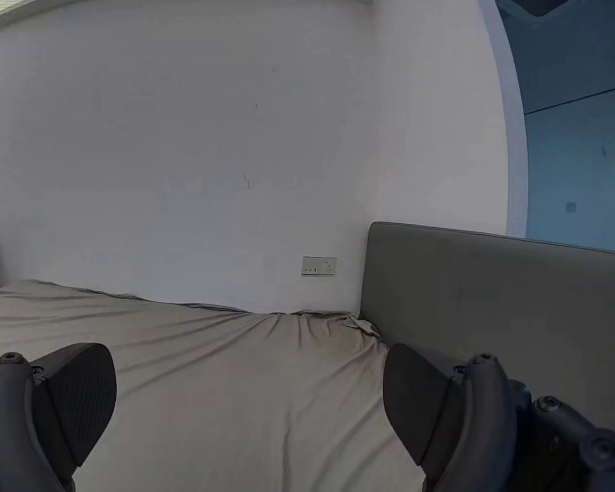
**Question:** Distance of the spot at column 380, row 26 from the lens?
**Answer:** 1.29 metres.

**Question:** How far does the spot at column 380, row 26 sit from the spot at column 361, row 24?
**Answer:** 0.12 metres.

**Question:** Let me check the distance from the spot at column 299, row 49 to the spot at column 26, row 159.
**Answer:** 1.72 metres.

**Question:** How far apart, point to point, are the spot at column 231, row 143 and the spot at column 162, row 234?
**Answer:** 0.57 metres.

